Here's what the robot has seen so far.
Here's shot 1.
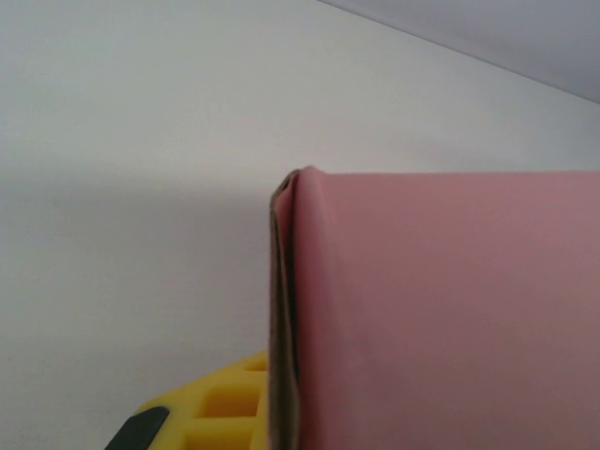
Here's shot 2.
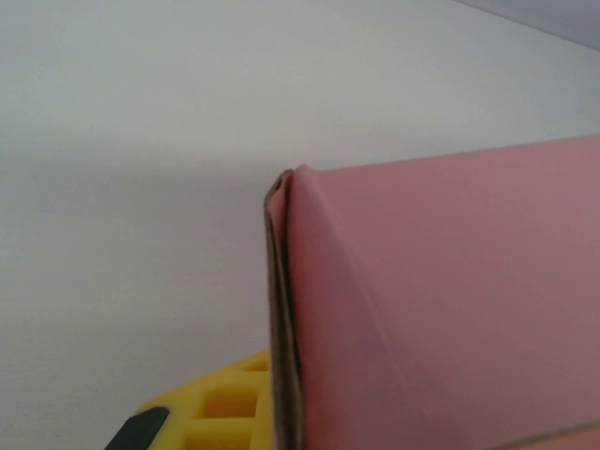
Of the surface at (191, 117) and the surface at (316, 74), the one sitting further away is the surface at (316, 74).
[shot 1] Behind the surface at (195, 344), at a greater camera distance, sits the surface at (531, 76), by 42.1 centimetres.
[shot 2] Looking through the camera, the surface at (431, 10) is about 43.7 centimetres away.
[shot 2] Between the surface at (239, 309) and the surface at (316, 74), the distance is 20.2 centimetres.
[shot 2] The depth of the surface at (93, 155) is 20.1 centimetres.
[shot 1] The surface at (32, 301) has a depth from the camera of 16.8 centimetres.
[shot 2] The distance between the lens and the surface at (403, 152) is 29.1 centimetres.
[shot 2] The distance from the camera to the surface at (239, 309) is 18.7 centimetres.
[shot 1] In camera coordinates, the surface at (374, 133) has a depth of 34.0 centimetres.
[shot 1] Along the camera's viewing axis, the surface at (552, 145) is 46.9 centimetres out.
